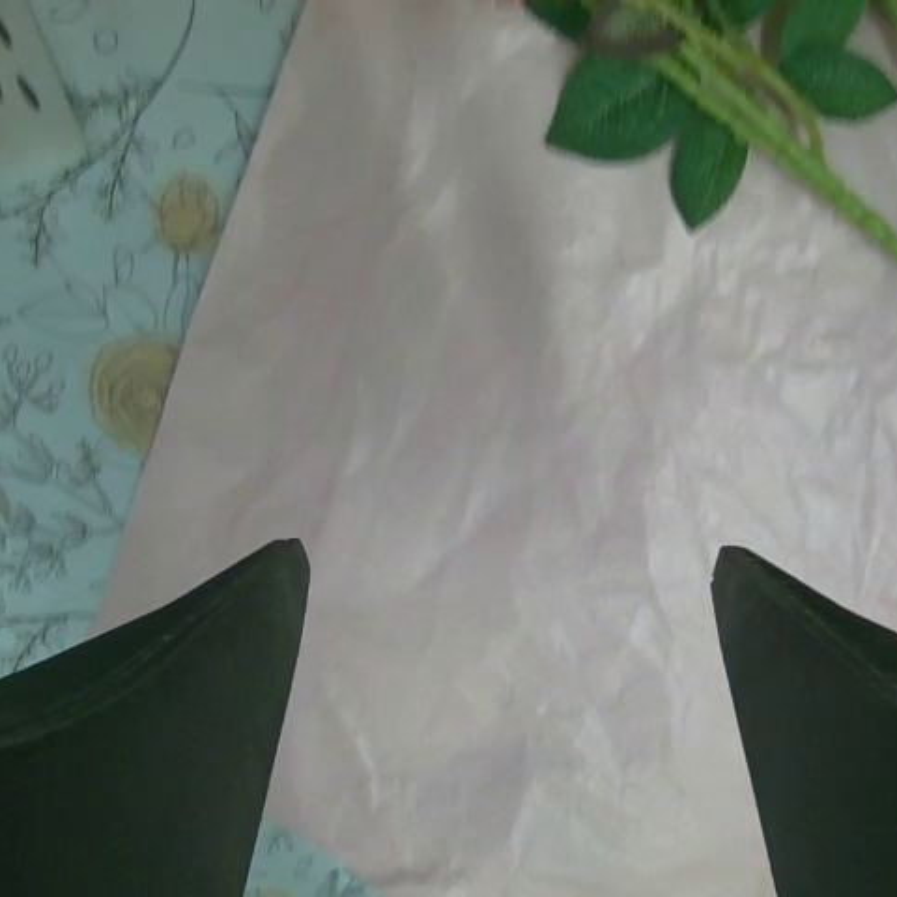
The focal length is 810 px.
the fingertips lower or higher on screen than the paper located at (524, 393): lower
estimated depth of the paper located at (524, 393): 23.9 cm
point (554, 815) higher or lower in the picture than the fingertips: lower
